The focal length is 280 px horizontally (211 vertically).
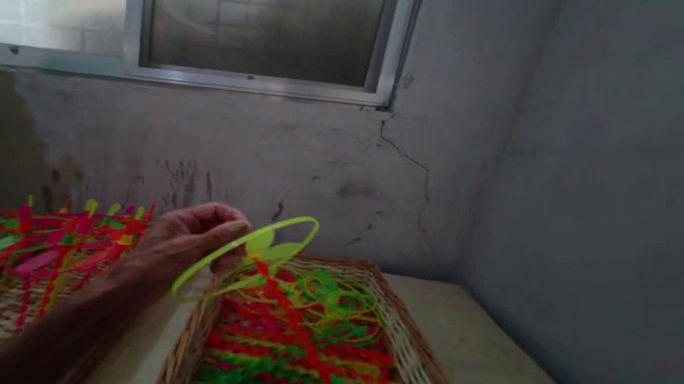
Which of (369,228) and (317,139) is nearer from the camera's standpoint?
(317,139)

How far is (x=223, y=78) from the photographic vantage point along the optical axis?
0.64m

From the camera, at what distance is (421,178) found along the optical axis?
2.479ft

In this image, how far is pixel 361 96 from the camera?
0.70 meters

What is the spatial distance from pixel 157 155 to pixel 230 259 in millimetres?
558

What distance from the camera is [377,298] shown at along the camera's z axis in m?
0.58

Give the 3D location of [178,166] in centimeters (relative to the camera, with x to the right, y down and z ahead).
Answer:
(-40.6, -8.2, 63.2)

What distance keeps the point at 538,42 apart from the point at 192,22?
2.676 feet

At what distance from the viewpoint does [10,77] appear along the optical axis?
464 millimetres

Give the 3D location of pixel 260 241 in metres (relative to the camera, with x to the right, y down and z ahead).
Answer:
(-0.067, 0.053, 0.228)

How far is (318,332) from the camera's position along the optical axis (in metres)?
0.47

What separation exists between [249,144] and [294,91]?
0.666 ft

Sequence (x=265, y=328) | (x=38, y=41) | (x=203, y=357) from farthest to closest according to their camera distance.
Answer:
1. (x=38, y=41)
2. (x=265, y=328)
3. (x=203, y=357)

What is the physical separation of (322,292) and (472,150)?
538mm

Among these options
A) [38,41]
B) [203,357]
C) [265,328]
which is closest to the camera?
[203,357]

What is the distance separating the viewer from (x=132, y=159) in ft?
1.98

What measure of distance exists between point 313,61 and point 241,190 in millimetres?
502

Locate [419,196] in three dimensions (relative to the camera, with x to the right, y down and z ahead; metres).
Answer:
(0.188, 0.011, 0.776)

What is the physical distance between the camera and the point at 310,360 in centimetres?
42.0

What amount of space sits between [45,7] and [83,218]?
710 millimetres

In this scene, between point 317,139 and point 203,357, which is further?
point 317,139

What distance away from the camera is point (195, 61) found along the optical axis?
0.66m
